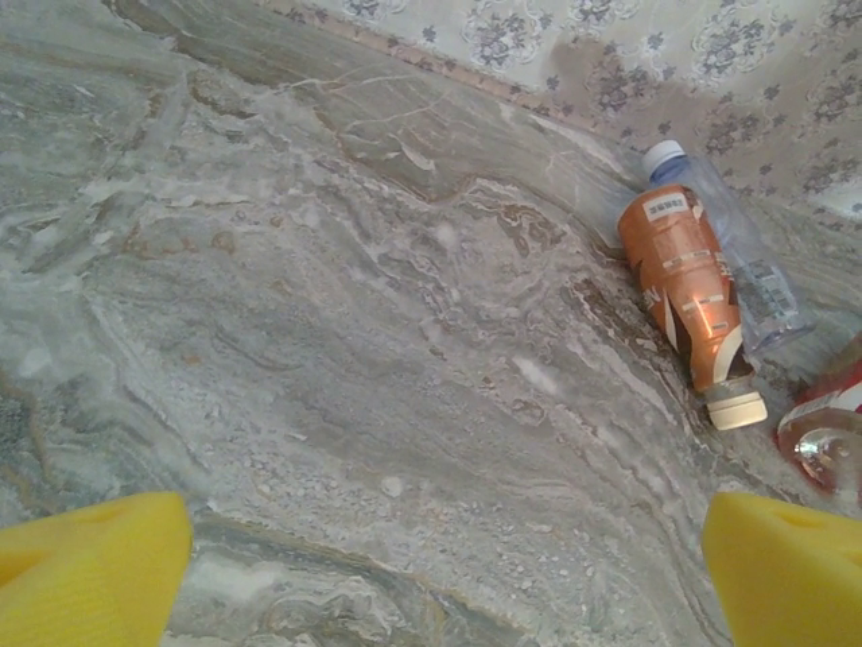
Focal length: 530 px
Reading the image line by line, starting at the top like a page of text, which of the red-and-white bottle at x=829, y=432 or the orange-labelled bottle at x=687, y=290 comes earlier?

the orange-labelled bottle

Which half of the frame is the worse place to drop a tool that must not touch the red-and-white bottle at x=829, y=432, right or left?

right

If the arm picks up the orange-labelled bottle at x=687, y=290 and sets it down on the red-and-white bottle at x=829, y=432, is its sideways motion in the image leftward?

no

Where would you grab the white cap at x=661, y=155, its right or left side, to pull it out toward the nearest side edge of the image?

right

Laying a cloth over one half of the frame, right or left, which half leaves the orange-labelled bottle at x=687, y=290 covered?

right

